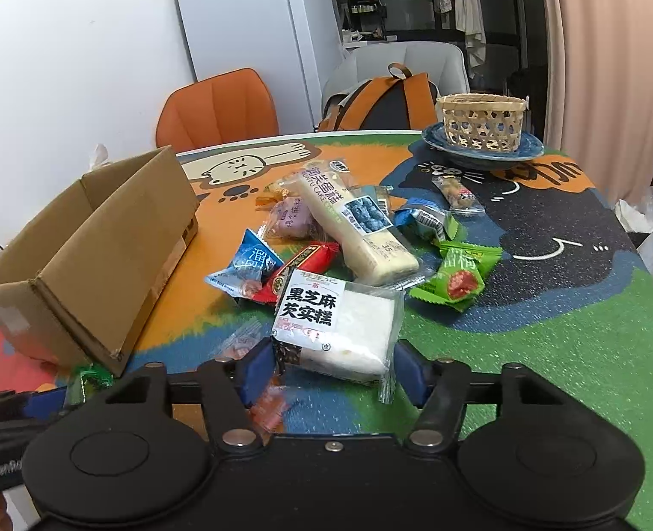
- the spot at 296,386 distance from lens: 0.170 m
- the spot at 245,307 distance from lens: 0.229 m
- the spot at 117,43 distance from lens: 0.740 m
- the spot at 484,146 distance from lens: 0.320 m
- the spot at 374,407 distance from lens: 0.153 m
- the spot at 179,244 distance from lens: 0.285 m
